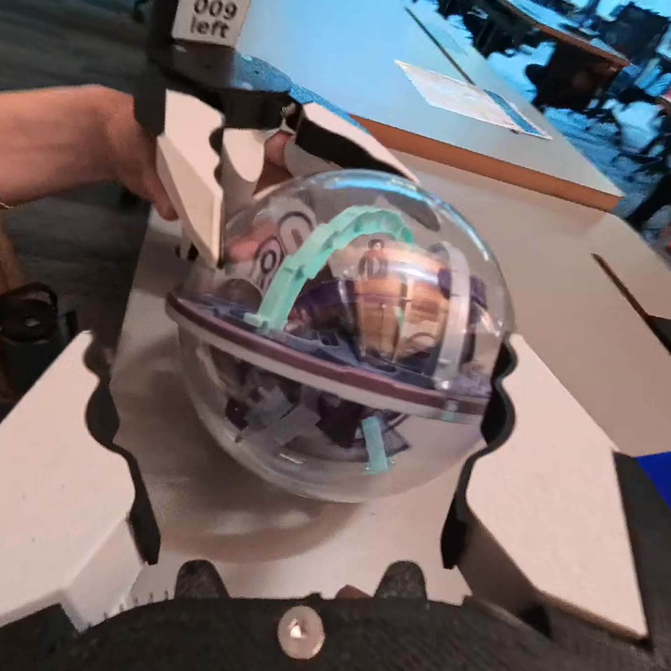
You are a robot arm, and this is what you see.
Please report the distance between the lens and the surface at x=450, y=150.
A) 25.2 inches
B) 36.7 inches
A
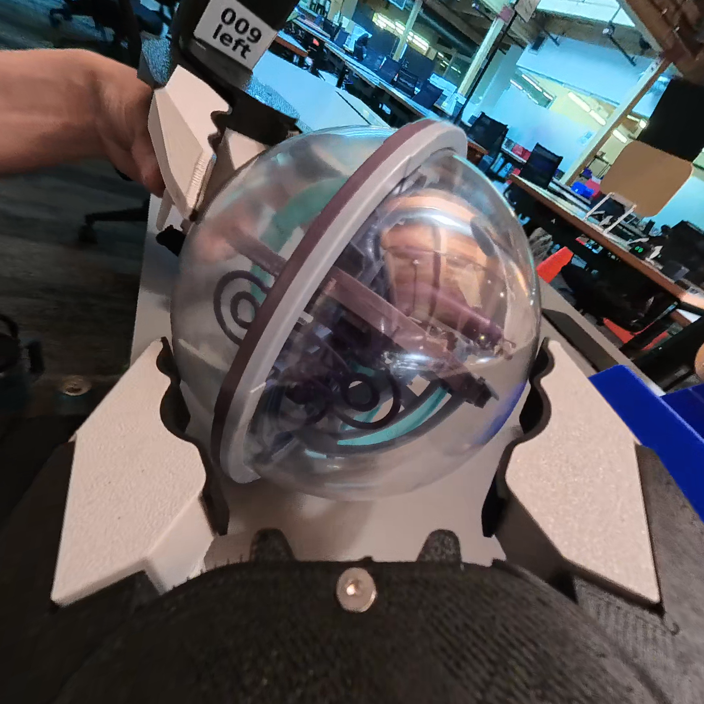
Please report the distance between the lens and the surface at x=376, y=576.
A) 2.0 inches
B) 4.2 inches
A
